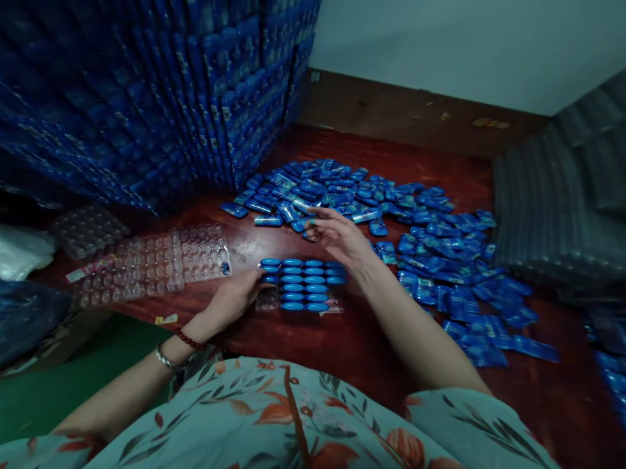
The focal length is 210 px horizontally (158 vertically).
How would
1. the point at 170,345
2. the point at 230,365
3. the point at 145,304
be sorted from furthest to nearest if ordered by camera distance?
1. the point at 145,304
2. the point at 230,365
3. the point at 170,345

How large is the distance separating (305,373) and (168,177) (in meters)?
0.513

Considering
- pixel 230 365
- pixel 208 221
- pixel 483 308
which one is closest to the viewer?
pixel 230 365

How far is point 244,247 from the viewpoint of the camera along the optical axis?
44.7 cm

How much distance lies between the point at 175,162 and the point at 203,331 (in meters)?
0.423

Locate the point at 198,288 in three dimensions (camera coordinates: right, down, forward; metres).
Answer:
(-0.225, 0.143, 0.371)

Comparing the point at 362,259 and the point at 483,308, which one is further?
the point at 483,308

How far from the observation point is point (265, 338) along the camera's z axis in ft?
1.201

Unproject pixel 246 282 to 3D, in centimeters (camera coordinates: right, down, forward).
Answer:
(-9.9, 9.7, 29.6)

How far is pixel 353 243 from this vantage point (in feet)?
1.033

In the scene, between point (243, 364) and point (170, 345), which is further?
point (243, 364)

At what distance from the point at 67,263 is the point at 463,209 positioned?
96.5 cm

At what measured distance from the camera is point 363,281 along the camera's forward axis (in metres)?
0.332

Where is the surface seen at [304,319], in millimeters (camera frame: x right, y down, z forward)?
(-18, 215, 400)

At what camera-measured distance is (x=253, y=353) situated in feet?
1.145

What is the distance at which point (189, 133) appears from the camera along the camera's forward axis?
1.126 feet

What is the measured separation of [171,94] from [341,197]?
40.7cm

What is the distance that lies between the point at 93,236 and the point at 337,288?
0.524 m

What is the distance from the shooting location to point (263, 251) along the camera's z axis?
1.478ft

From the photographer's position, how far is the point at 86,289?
311mm

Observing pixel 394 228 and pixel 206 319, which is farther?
pixel 394 228

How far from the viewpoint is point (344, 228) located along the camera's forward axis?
0.319m

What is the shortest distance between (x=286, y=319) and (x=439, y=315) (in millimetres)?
307
